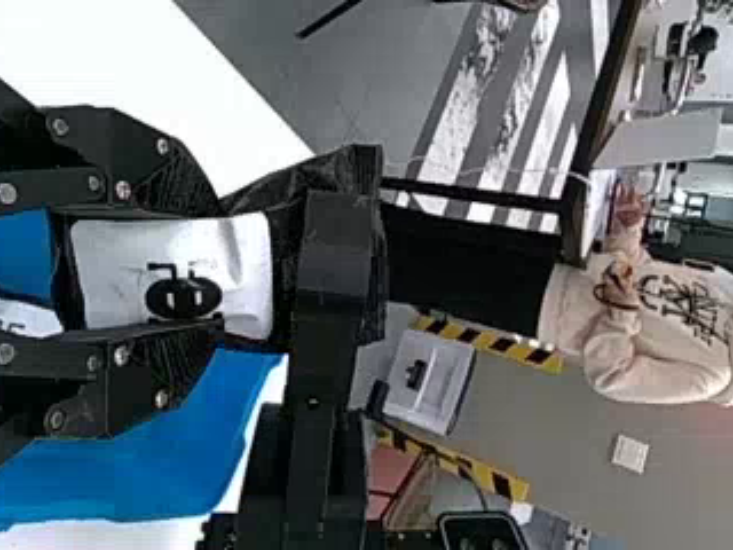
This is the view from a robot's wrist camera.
**Is distance camera to pixel column 479, row 42 smaller than 1.1 meters?**
No.

**Estimate the distance between the camera and pixel column 207, row 420. Answer in meters. Leave out the unit.**
0.53

**Tell me the distance between the camera and pixel column 708, row 122. Answer in meters. Leave out the unit.**
1.13

